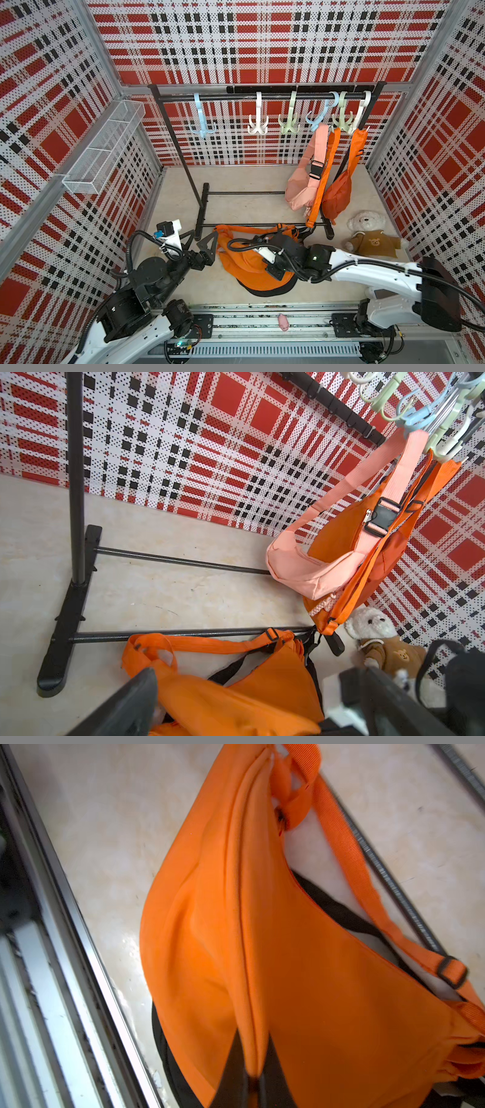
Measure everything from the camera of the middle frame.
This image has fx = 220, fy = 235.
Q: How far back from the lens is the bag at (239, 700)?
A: 257 mm.
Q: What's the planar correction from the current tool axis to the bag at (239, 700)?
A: 22 mm to the left; 169 mm down.
